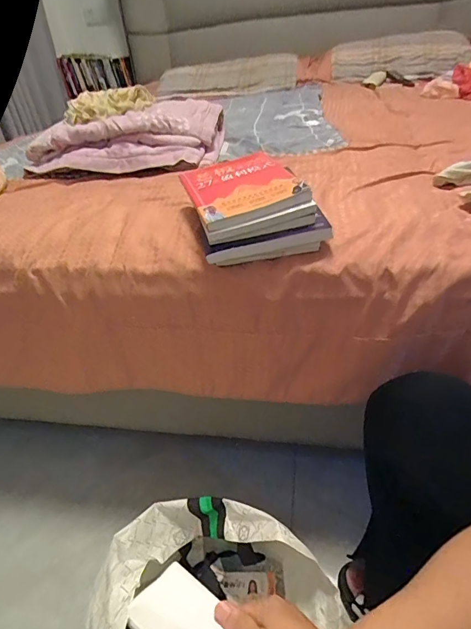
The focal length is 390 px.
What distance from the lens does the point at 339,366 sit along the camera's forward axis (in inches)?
22.58

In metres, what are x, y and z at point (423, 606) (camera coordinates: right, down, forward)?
(0.142, 0.219, 0.288)

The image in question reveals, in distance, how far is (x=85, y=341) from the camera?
0.649m

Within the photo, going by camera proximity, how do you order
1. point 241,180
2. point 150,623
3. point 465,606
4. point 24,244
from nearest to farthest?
point 465,606 < point 150,623 < point 241,180 < point 24,244

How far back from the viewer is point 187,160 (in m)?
0.881

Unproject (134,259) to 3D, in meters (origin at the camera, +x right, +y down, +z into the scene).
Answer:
(-0.151, -0.082, 0.590)

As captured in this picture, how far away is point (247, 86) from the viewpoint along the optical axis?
224.8 centimetres

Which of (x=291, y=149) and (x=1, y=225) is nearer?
(x=1, y=225)

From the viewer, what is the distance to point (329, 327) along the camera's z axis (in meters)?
0.543

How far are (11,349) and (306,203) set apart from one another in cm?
55.4

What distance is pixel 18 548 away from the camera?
0.753m

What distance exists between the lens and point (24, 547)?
2.471ft

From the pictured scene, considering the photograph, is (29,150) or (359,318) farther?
(29,150)

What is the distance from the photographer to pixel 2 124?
7.097ft

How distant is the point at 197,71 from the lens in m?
2.304

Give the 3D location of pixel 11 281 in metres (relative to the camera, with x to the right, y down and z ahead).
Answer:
(-0.357, -0.053, 0.626)

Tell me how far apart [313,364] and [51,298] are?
0.419m

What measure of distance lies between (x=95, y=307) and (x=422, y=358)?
1.614 ft

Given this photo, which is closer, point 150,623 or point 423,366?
point 150,623

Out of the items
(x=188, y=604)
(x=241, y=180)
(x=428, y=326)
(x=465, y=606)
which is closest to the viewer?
(x=465, y=606)

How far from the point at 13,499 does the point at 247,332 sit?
2.272 ft

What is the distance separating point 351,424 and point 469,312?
0.980 ft

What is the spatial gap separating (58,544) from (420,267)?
80.3cm
